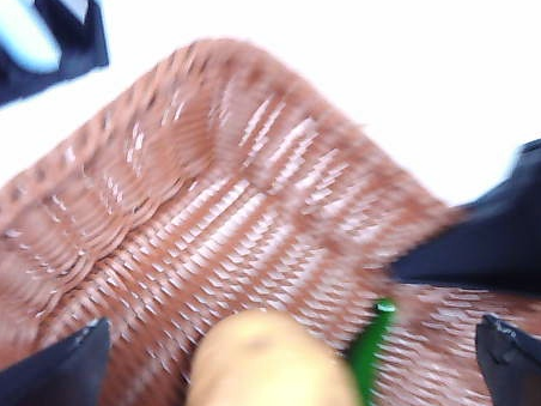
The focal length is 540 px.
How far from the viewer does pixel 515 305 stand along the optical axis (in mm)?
273

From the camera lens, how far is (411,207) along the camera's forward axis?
0.938 feet

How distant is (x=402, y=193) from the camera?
0.29m

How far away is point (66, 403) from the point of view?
0.334 feet

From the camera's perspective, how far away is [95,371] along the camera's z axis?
0.12 m

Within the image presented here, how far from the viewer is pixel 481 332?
117 millimetres

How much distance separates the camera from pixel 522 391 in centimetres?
10.1
